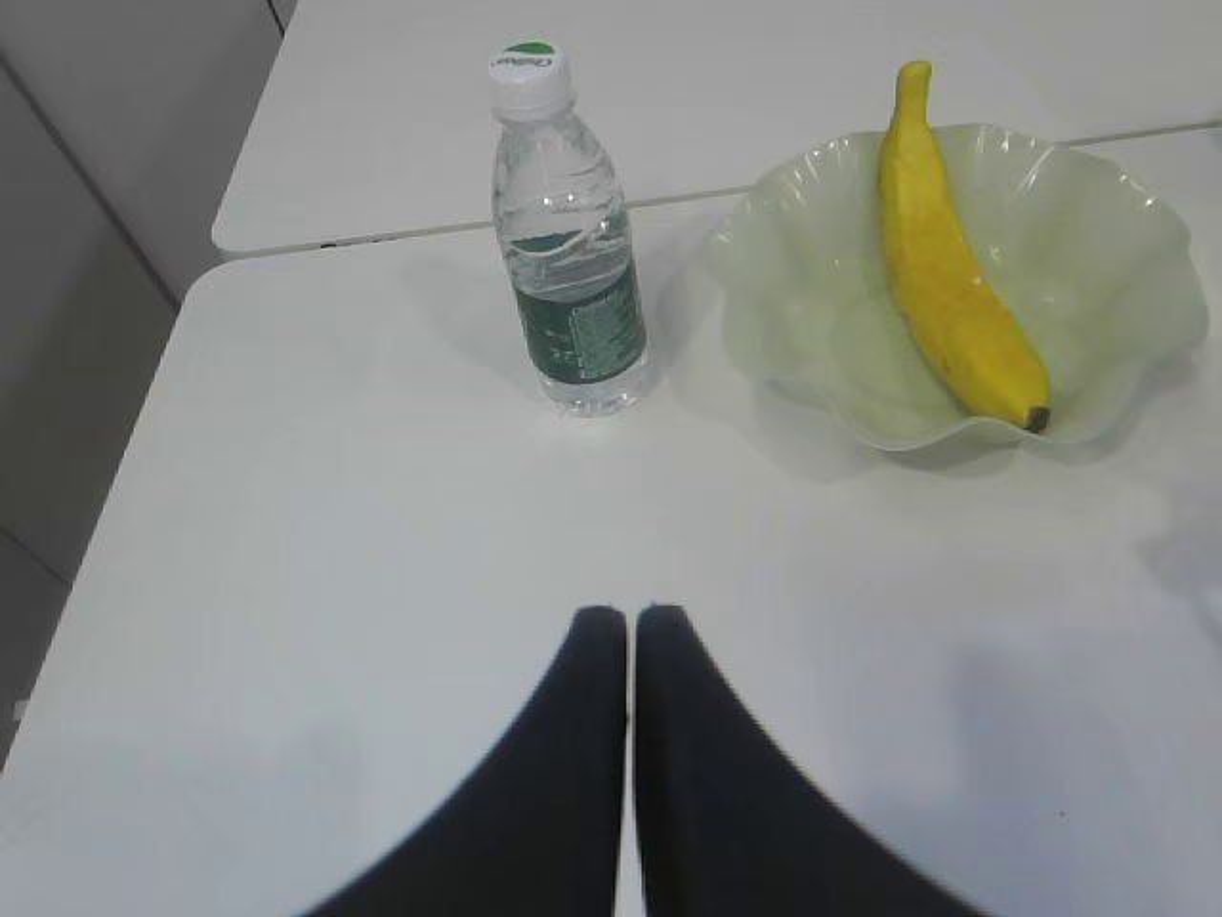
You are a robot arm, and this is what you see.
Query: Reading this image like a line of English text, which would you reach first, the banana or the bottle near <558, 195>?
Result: the bottle
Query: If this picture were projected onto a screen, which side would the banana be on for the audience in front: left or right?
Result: right
